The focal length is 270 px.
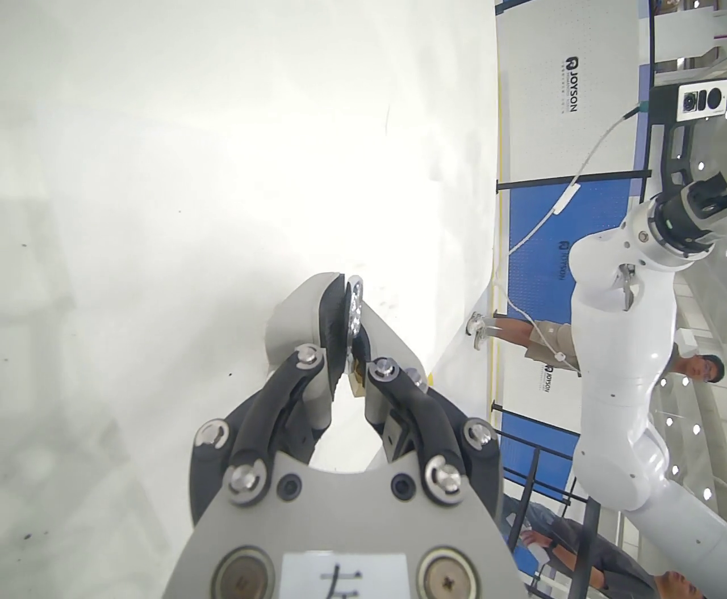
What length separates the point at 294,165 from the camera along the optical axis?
149mm

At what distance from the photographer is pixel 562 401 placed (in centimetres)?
398.2

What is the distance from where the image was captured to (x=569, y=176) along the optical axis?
229.6 centimetres

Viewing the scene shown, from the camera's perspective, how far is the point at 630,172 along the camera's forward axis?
6.605 feet

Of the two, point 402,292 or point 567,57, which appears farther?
point 567,57

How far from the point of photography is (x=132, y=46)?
0.088m

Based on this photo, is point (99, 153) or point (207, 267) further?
point (207, 267)

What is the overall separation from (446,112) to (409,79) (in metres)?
0.082

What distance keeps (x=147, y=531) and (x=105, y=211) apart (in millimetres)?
146

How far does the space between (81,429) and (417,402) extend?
0.125m

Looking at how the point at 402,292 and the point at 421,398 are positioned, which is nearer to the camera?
the point at 421,398

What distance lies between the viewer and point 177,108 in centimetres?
10.3

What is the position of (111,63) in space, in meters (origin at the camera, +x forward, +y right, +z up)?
(0.084, -0.085, 0.083)

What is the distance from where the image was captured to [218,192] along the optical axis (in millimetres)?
121

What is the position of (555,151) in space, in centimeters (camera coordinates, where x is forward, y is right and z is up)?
(227.0, 177.4, 130.6)

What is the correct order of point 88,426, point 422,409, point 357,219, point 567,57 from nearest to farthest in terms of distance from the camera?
point 422,409 < point 88,426 < point 357,219 < point 567,57

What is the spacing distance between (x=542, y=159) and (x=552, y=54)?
805 mm

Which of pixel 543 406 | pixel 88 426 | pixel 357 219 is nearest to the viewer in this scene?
pixel 88 426

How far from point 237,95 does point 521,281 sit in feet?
11.609

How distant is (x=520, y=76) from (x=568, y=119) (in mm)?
549

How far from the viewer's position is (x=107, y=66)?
0.084 metres

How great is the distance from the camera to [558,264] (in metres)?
2.712

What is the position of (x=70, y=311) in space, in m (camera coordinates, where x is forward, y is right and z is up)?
(0.089, -0.099, -0.004)
